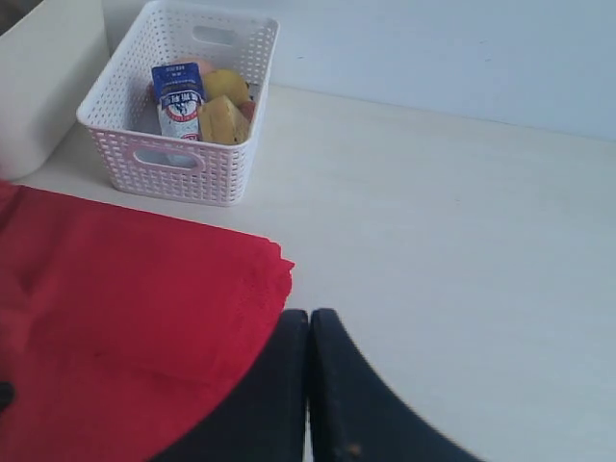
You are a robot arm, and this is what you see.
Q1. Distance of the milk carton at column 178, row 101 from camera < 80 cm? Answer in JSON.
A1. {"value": true}

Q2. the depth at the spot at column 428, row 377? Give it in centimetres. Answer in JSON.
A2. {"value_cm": 37.9}

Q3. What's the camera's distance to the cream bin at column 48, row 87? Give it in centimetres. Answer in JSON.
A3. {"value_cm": 43.5}

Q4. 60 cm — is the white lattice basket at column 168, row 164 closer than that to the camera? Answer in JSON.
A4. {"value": true}

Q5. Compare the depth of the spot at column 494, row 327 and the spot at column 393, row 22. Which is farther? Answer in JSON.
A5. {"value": "spot at column 393, row 22"}

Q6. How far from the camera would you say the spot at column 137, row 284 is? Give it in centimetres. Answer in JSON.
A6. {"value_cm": 39.8}

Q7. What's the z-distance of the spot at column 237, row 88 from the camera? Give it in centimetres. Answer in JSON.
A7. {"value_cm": 50.8}

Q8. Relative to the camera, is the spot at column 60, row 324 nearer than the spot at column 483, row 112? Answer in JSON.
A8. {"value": true}

